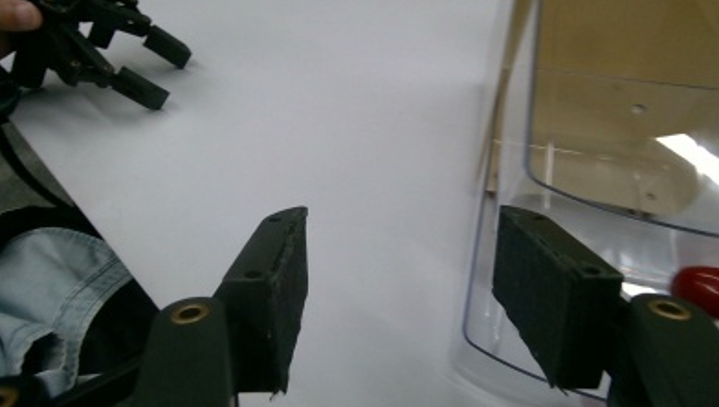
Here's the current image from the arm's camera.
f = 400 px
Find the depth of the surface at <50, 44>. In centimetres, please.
32
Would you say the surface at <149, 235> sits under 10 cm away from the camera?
No
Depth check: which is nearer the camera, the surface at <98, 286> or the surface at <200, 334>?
surface at <200, 334>
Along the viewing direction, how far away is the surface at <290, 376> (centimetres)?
20
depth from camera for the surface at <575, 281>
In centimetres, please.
7
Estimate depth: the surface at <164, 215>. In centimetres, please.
28
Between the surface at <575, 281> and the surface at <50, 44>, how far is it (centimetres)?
41
